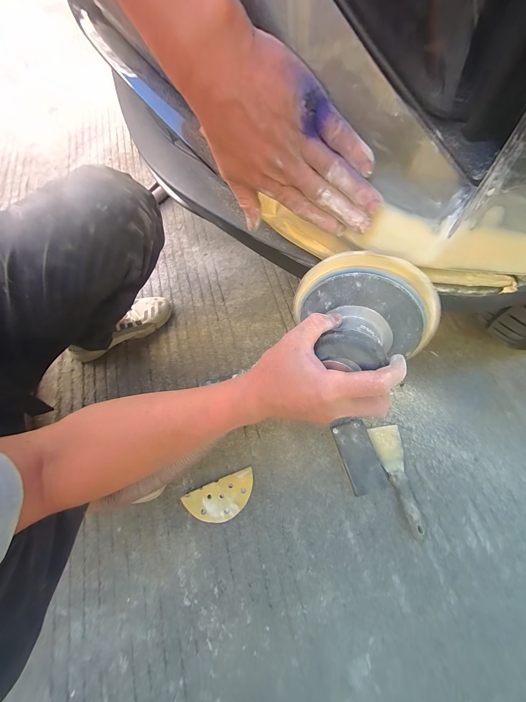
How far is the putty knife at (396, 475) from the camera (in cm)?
48.7
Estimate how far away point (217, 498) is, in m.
0.484
